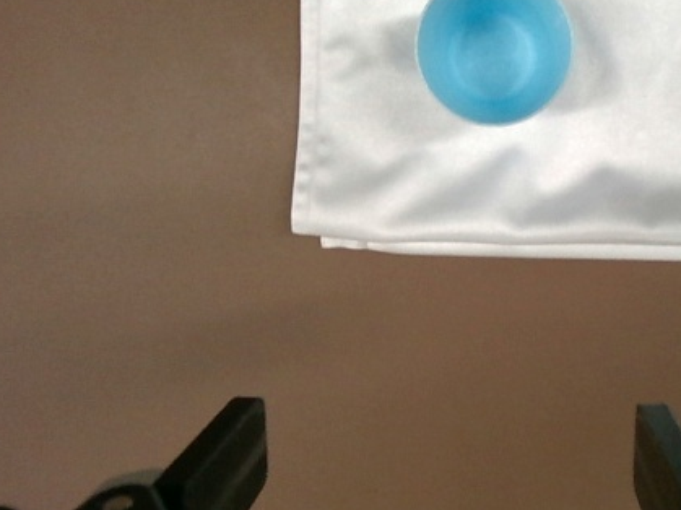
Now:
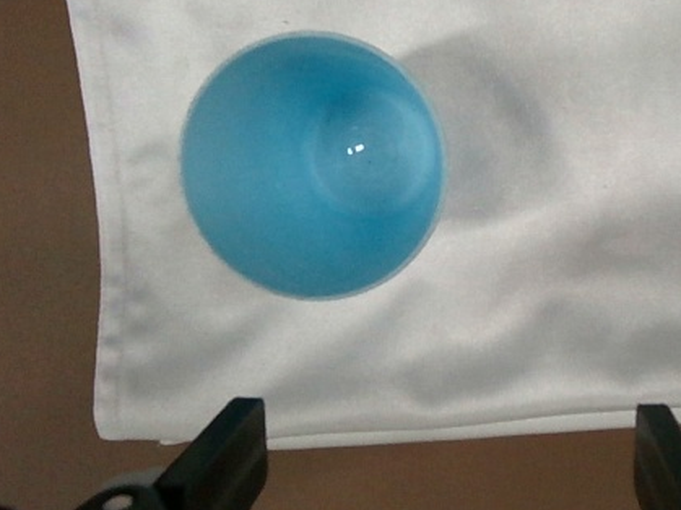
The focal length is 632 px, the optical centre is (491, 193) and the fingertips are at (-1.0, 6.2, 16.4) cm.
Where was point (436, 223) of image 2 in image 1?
[536, 109]
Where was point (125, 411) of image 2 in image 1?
[313, 214]
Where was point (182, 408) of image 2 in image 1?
[352, 215]
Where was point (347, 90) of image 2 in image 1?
[482, 13]
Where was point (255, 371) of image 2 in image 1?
[401, 195]
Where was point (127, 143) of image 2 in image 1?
[326, 34]
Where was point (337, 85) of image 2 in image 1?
[479, 9]
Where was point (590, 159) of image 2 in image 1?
[637, 77]
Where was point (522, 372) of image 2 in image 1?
[580, 212]
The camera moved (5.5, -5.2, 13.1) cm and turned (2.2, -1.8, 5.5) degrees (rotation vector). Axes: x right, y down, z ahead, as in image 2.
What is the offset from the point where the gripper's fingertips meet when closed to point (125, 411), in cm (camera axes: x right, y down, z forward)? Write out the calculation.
Match in image 1: (313, 214)
Lens distortion: small
Corrected for the turn = (313, 214) rotated by (-2.2, 1.8, -5.5) degrees = (338, 254)
Parallax in x = 338 - 125 = 213 px
Pixels from centre = 338 - 491 = -153 px
Depth = (focal length * move right - pixels from centre * move ahead) / parallax = (632 * 5.5 - (-153) * 13.1) / 213 = (3476 - (-2004.3)) / 213 = 5480.3 / 213 = 25.7 cm
Right of the camera ≈ -15.0 cm
Down from the camera ≈ 9.0 cm
From the fingertips = (right, down, depth) - fingertips = (-15.0, 9.0, 25.7) - (-1.0, 6.2, 16.4) = (-14.0, 2.8, 9.3) cm
Is that point where the fingertips would close? no
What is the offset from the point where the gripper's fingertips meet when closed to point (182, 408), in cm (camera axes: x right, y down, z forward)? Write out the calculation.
Match in image 1: (352, 215)
Lens distortion: small
Corrected for the turn = (352, 215) rotated by (-2.2, 1.8, -5.5) degrees = (376, 251)
Parallax in x = 376 - 182 = 194 px
Pixels from centre = 376 - 491 = -115 px
Depth = (focal length * move right - pixels from centre * move ahead) / parallax = (632 * 5.5 - (-115) * 13.1) / 194 = (3476 - (-1506.5)) / 194 = 4982.5 / 194 = 25.7 cm
Right of the camera = (x - centre x) * depth / focal length = (182 - 491) * 25.7 / 632 = -12.6 cm
Down from the camera = (y - centre y) * depth / focal length = (408 - 193) * 25.7 / 632 = 8.7 cm
From the fingertips = (right, down, depth) - fingertips = (-12.6, 8.7, 25.7) - (-1.0, 6.2, 16.4) = (-11.6, 2.5, 9.3) cm
Is that point where the fingertips would close? no
